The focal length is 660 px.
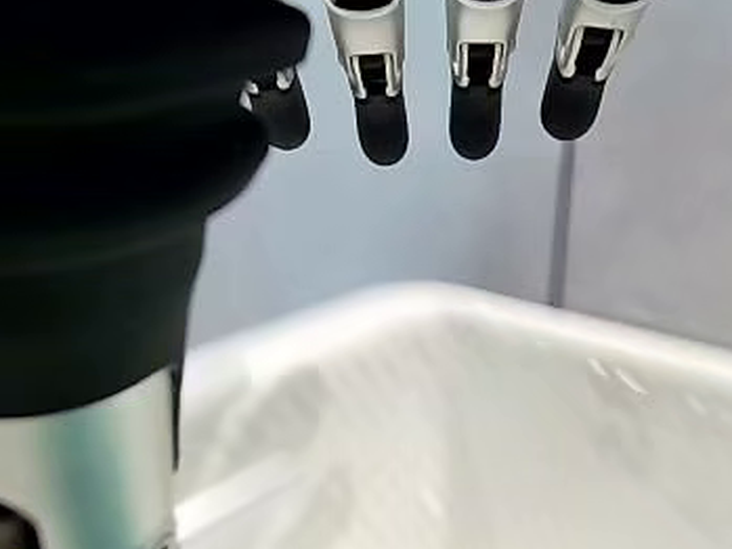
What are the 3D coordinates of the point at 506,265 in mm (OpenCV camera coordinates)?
(102, -7, 472)

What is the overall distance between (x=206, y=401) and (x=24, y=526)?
13.0 centimetres

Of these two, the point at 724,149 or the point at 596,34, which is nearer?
the point at 596,34

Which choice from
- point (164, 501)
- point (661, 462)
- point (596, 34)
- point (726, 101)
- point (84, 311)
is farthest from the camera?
point (726, 101)

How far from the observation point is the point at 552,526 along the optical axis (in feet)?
0.816

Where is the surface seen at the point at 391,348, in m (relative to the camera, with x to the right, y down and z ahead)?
(0.009, 0.027, 0.239)

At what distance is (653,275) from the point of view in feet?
1.323

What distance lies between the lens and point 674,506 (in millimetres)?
212

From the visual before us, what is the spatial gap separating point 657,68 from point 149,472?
40.1cm

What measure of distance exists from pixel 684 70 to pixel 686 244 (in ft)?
0.333

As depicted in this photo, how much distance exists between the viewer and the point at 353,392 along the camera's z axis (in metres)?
0.232

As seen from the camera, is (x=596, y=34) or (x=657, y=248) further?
(x=657, y=248)

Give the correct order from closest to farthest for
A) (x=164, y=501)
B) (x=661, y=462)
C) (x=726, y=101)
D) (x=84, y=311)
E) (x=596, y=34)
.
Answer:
(x=84, y=311)
(x=164, y=501)
(x=596, y=34)
(x=661, y=462)
(x=726, y=101)

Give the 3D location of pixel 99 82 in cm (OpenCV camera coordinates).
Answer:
(-1.7, -1.3, 4.6)

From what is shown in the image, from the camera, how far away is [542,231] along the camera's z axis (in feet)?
1.475

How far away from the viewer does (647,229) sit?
15.84 inches

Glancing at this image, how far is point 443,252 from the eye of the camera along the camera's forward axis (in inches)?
19.94

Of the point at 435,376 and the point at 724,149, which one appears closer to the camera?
the point at 435,376

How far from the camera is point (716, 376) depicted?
19.1cm

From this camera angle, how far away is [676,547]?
21.5 centimetres

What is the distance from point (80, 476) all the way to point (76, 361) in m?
0.014

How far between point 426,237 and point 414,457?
0.277m

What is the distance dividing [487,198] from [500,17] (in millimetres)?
338
